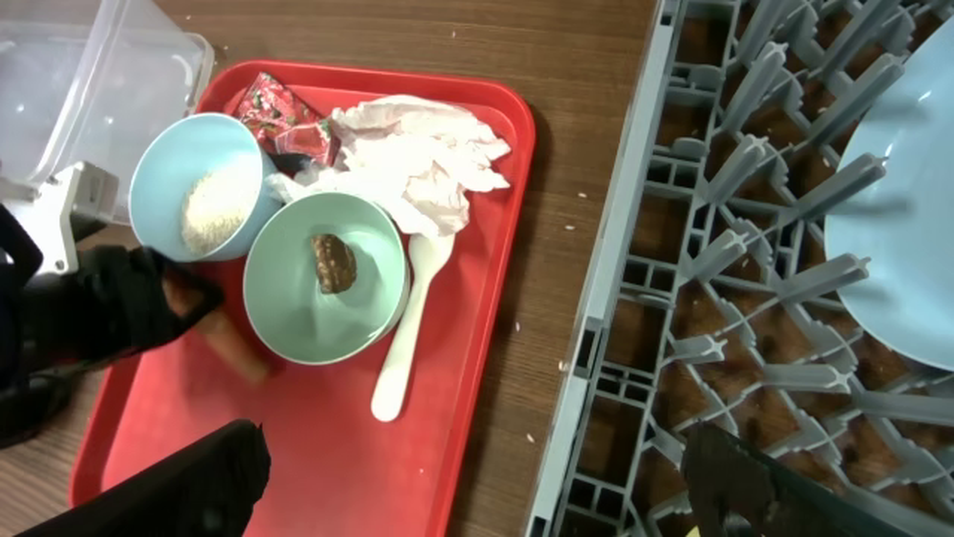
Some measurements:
**Question:** Does the spoon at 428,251 lie left or right of the jaws?
**Answer:** Left, no doubt.

**Question:** Does the bowl at 316,327 lie left or right of the jaws?
**Answer:** Left, no doubt.

**Question:** Does the plate at 889,225 lie left or right of the jaws?
**Answer:** Right, no doubt.

**Question:** Along the approach vector, what's the offset from the TCP to the plate at 889,225? Roughly is fine.
**Answer:** 177 mm along the approach axis.

**Question:** Report the distance the spoon lies ahead of the fingertips along the gripper's heading. Roughly is fine.
**Answer:** Still 247 mm.

